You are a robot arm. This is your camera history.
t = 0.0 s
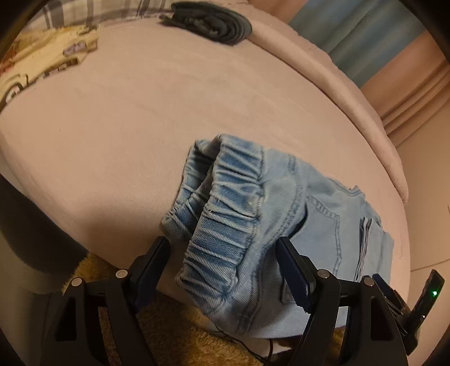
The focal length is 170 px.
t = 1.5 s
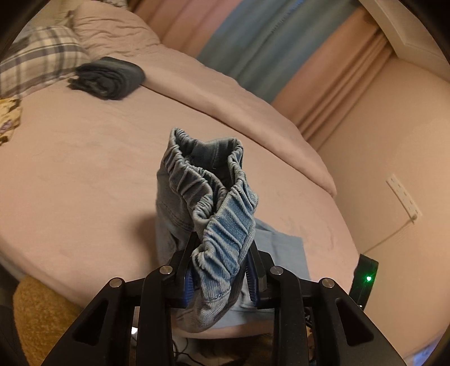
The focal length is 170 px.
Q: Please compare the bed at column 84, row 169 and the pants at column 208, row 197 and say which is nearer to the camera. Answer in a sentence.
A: Between the bed at column 84, row 169 and the pants at column 208, row 197, the lens is nearest to the pants.
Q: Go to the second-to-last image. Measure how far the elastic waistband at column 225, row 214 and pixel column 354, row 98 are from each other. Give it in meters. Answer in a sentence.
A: Between the elastic waistband at column 225, row 214 and pixel column 354, row 98, the distance is 0.765 m.
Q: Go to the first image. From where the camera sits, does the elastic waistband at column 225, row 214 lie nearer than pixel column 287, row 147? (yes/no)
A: yes
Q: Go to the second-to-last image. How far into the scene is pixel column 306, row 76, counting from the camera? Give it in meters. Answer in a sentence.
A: As far as I can tell, pixel column 306, row 76 is 0.472 m from the camera.
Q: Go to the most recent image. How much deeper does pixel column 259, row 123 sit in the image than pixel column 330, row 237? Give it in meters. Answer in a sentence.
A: Pixel column 259, row 123 is more remote from the camera than pixel column 330, row 237 by 0.176 m.
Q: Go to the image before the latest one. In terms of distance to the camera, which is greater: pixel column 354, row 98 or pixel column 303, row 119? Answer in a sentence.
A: When pixel column 354, row 98 and pixel column 303, row 119 are compared by camera distance, the farther is pixel column 354, row 98.
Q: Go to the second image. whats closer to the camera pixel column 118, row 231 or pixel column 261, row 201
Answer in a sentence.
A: Comparing pixel column 118, row 231 and pixel column 261, row 201, the smaller distance from the camera belongs to pixel column 118, row 231.
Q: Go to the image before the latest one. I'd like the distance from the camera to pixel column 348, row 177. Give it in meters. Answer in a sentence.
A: Along the camera's viewing axis, pixel column 348, row 177 is 0.273 m out.
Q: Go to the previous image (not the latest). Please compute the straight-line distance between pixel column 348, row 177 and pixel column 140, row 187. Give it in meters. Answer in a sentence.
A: The real-world distance between pixel column 348, row 177 and pixel column 140, row 187 is approximately 0.340 m.
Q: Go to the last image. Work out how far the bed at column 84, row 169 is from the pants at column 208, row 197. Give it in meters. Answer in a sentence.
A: The straight-line distance between the bed at column 84, row 169 and the pants at column 208, row 197 is 0.257 m.
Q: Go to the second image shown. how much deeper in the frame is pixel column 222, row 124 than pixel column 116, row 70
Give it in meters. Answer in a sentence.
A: Pixel column 222, row 124 sits deeper in the scene than pixel column 116, row 70, by 0.347 m.
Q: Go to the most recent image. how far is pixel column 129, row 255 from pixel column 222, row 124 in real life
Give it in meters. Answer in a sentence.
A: The real-world distance between pixel column 222, row 124 and pixel column 129, row 255 is approximately 0.630 m.
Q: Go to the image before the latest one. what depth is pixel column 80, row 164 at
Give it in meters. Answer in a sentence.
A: In camera coordinates, pixel column 80, row 164 has a depth of 0.101 m.
